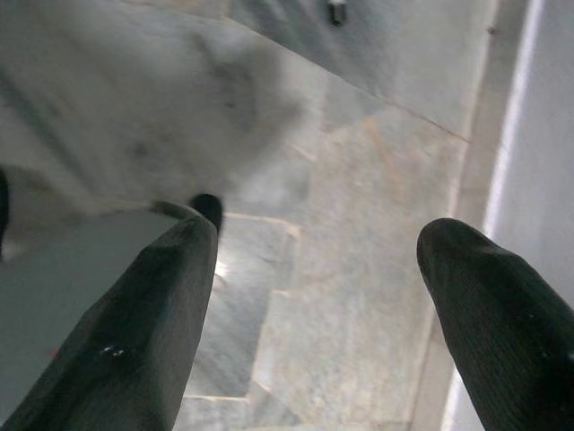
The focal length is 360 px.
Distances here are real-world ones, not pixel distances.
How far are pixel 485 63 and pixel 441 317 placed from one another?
742 mm

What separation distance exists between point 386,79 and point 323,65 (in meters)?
0.117

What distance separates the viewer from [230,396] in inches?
25.87

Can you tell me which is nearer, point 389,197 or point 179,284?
point 179,284

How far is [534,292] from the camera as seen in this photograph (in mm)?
64

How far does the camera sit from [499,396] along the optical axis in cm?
6.6

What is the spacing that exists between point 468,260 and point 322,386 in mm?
689

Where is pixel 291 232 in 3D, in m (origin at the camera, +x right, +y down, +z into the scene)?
(0.010, 0.040, 0.652)

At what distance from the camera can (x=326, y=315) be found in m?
0.676

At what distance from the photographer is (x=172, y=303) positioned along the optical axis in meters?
0.066

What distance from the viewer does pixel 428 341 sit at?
0.711 metres

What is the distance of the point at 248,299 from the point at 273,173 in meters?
0.225

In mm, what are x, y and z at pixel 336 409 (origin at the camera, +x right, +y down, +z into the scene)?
(98, 382, 697)

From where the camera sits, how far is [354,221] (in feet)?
2.194

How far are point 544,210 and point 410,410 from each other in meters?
0.452

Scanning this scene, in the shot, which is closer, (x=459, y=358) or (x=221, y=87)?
(x=459, y=358)

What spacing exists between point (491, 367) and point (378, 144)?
24.72 inches

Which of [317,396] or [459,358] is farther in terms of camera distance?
[317,396]

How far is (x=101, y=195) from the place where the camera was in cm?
58.9

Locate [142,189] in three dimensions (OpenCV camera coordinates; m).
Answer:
(-0.235, -0.032, 0.602)

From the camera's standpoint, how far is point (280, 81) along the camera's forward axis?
626mm
